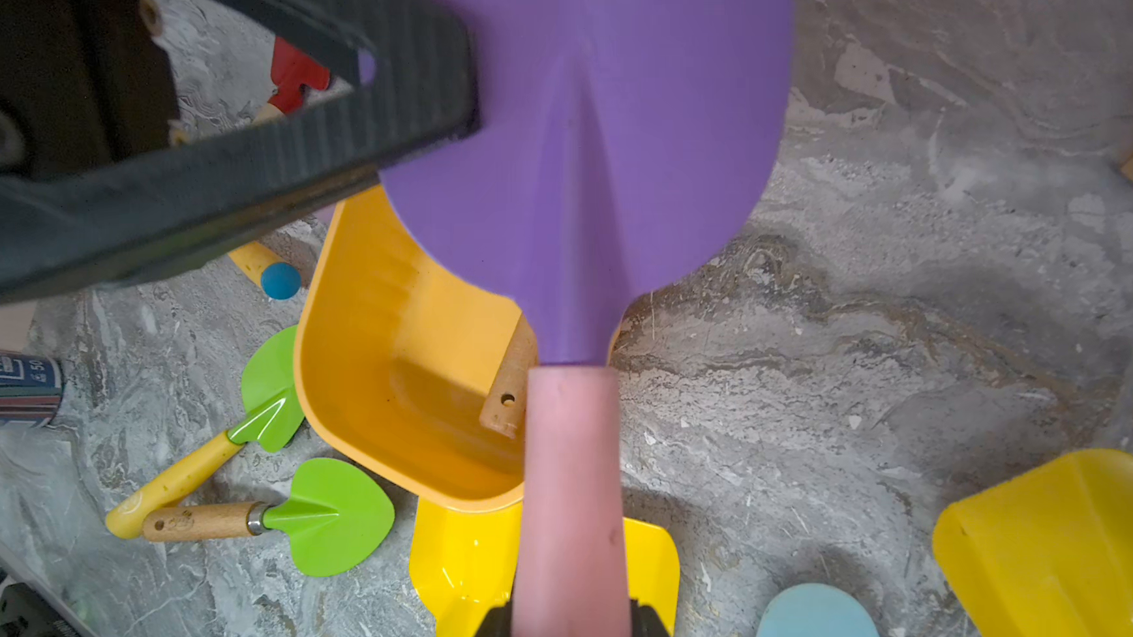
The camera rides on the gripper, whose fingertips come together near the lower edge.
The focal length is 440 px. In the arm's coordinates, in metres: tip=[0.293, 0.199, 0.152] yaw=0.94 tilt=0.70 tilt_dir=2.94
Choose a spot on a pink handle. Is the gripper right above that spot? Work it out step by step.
Pink handle: at (570, 521)
Spot straight below the gripper: (576, 629)
Error right in the image ≈ 0.007 m
Error up in the image ≈ 0.024 m
Image right, in the arm's axes = (cos(yaw), sin(yaw)) = (cos(0.94), sin(0.94)) = (0.590, 0.808)
Image up, in the arm's axes = (-sin(yaw), cos(yaw)) = (-0.808, 0.590)
Move = error right × image right + error up × image up = 0.007 × (0.590, 0.808) + 0.024 × (-0.808, 0.590) = (-0.015, 0.020) m
Goal = tip + move = (0.293, 0.199) + (-0.015, 0.020) = (0.278, 0.219) m
Length of the move = √((-0.015)² + 0.020²) = 0.025 m
Lined up (within 0.02 m)? 0.025 ≥ 0.02, so no
